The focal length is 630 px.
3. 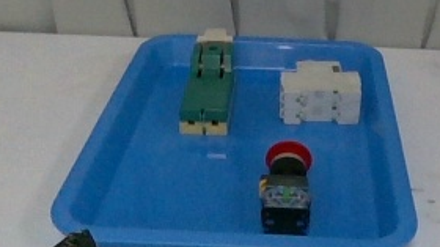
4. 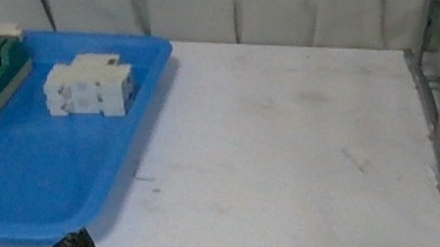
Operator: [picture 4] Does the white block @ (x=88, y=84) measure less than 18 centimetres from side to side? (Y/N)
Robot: Y
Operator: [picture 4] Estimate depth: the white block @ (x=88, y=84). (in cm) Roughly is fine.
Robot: The z-distance from the camera to the white block @ (x=88, y=84) is 60 centimetres.
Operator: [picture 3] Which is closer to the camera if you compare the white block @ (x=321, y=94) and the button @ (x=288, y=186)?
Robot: Of the white block @ (x=321, y=94) and the button @ (x=288, y=186), the camera is closer to the button.
